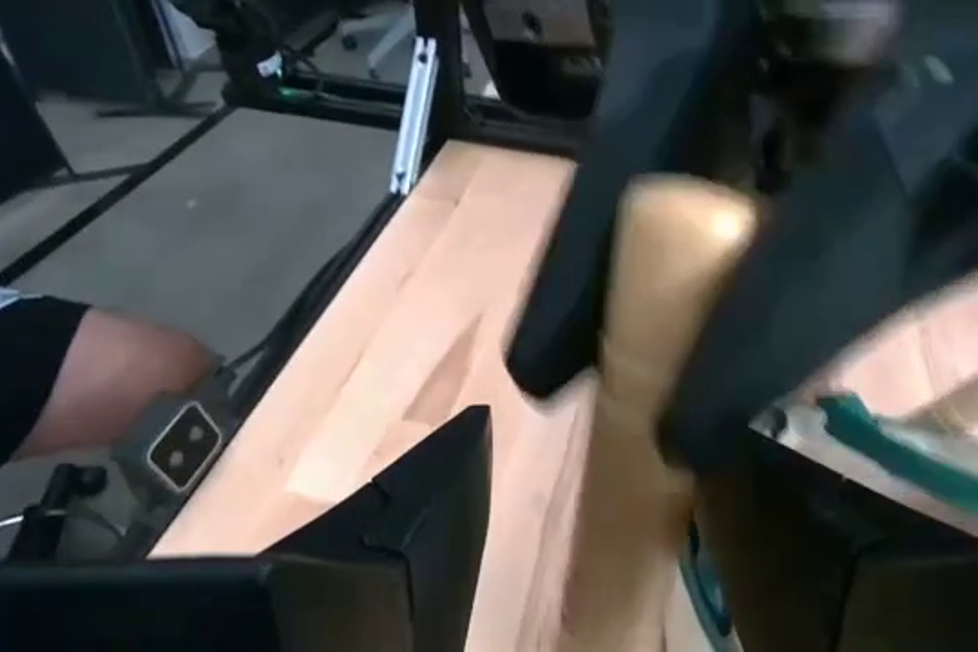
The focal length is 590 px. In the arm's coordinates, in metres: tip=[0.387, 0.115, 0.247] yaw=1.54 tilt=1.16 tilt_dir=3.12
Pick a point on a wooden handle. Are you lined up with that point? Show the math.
Wooden handle: pixel (685, 218)
Going straight down, the gripper lands at: (598, 424)
Offset right in the image ≈ 0.006 m
Offset up in the image ≈ -0.009 m, after correcting for the viewing angle (in raw pixels, the point is above the landing spot)
Image right, in the arm's axes = (cos(yaw), sin(yaw)) = (cos(1.54), sin(1.54)) = (0.031, 1.000)
Image up, in the arm's axes = (-sin(yaw), cos(yaw)) = (-1.000, 0.031)
Move = offset right * image right + offset up * image up = 0.006 * (0.031, 1.000) + (-0.009) * (-1.000, 0.031) = (0.009, 0.006) m
Target = tip + move = (0.387, 0.115) + (0.009, 0.006) = (0.396, 0.121) m
Length of the move = sqrt(0.009^2 + 0.006^2) = 0.011 m
Lined up (within 0.02 m)? 0.011 < 0.02, so yes
